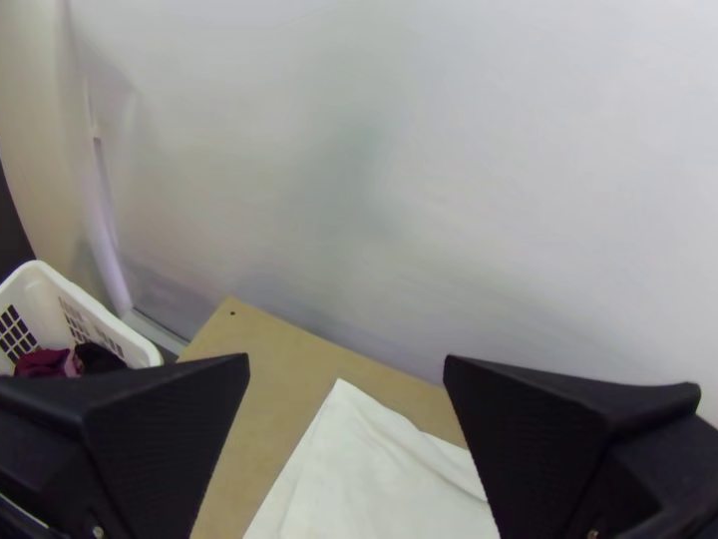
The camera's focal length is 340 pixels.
Q1. The spot at pixel 610,284 to the spot at pixel 609,192, how far (metres)? Return JSON.
A1. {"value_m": 0.137}

Q2. Work out how far the spot at pixel 82,207 is from the camera's viewpoint. Measure in metres. Return JSON.
A2. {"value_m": 0.583}

Q3. I'm trying to tell which is farther from the camera, the spot at pixel 487,369 or the spot at pixel 272,512. Return JSON.
A3. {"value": "spot at pixel 272,512"}

